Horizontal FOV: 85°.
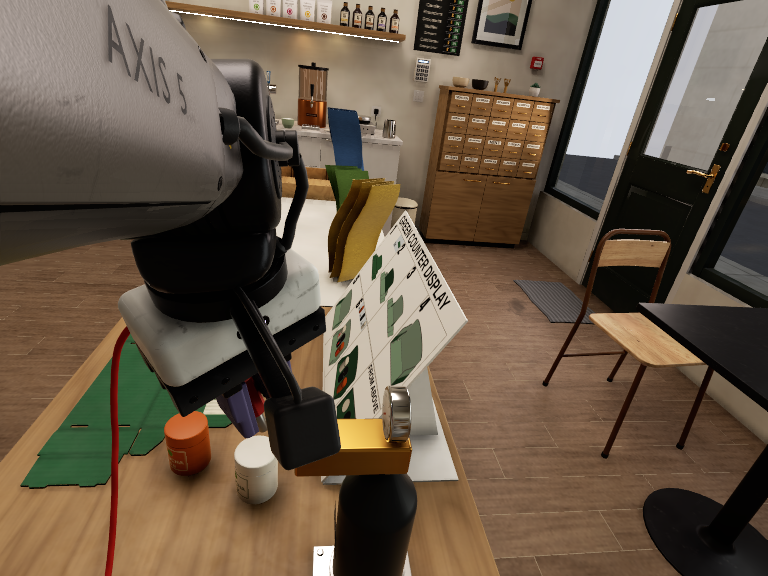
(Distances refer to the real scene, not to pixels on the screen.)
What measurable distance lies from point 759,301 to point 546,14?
2652mm

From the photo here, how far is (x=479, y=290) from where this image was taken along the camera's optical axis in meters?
3.045

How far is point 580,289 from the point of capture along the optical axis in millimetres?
3264

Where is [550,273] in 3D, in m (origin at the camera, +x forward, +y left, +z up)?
(3.493, -1.388, 0.121)

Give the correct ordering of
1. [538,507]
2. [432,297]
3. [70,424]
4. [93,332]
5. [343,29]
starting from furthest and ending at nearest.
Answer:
[343,29] > [93,332] > [538,507] > [70,424] > [432,297]

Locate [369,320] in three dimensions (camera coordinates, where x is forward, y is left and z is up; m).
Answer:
(0.705, 0.024, -0.055)

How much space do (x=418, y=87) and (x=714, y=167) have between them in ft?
7.135

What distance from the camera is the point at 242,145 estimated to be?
153mm

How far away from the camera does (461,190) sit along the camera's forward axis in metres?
3.582

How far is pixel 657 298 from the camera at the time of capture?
2585 millimetres

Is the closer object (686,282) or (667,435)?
(667,435)

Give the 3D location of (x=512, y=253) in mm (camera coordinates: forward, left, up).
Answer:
(3828, -1174, 315)

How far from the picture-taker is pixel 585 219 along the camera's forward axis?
329.9 centimetres

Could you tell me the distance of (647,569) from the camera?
4.368 ft

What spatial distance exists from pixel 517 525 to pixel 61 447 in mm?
1363

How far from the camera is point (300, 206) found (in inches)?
8.27

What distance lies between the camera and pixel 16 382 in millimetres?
1746

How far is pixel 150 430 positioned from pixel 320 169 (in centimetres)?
167.5

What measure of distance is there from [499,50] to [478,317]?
7.448 feet

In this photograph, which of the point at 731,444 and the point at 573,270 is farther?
the point at 573,270

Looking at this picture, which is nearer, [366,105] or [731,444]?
[731,444]

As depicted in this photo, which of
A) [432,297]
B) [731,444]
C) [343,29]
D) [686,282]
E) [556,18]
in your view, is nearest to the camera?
[432,297]

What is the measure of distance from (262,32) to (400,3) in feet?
3.508
